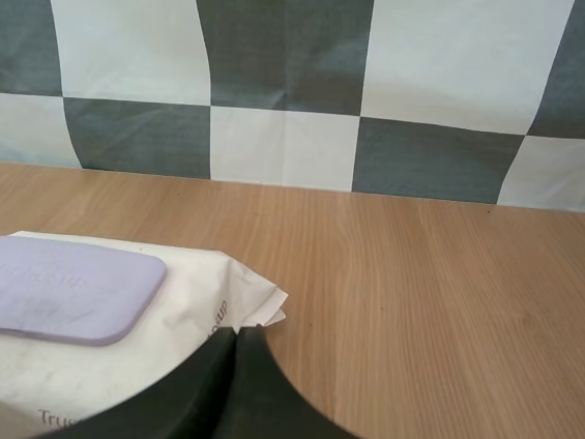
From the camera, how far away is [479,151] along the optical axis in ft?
1.333

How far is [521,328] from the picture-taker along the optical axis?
0.289 meters

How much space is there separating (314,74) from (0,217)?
0.326 metres

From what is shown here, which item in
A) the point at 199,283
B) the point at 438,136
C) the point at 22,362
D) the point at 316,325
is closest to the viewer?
the point at 22,362

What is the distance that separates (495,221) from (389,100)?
0.162 m

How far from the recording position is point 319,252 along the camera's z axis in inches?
13.87

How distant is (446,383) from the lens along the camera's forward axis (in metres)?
0.247

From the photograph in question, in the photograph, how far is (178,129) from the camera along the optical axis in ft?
1.423

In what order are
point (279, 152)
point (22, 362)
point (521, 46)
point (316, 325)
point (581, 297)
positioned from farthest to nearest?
point (279, 152), point (521, 46), point (581, 297), point (316, 325), point (22, 362)

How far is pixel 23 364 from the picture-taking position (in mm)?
162

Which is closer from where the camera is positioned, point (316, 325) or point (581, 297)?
point (316, 325)

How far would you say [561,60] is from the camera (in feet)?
1.143

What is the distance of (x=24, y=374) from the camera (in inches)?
6.28

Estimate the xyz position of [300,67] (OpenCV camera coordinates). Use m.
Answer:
(0.008, -0.145, 0.389)

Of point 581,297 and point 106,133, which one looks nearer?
point 581,297

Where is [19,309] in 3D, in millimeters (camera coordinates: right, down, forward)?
(-124, 41, 177)

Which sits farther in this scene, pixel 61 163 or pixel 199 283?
pixel 61 163

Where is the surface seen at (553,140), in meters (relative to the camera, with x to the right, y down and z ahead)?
(0.249, -0.075, 0.387)

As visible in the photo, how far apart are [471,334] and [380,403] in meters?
0.093

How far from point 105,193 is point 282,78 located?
21.6 cm

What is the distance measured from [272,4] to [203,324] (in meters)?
0.289

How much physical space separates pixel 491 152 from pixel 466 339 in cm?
21.1

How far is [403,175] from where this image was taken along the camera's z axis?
0.432 meters
